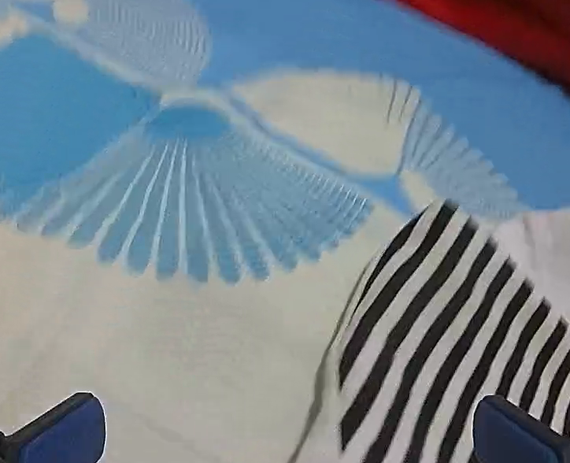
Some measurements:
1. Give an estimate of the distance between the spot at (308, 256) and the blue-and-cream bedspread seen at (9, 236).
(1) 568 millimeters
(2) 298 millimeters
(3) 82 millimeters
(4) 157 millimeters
4
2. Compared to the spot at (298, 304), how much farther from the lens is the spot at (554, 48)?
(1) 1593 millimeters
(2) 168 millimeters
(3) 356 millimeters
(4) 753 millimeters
3
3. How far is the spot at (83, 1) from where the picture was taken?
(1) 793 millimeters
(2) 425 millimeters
2
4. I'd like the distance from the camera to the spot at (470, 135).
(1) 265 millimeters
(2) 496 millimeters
2
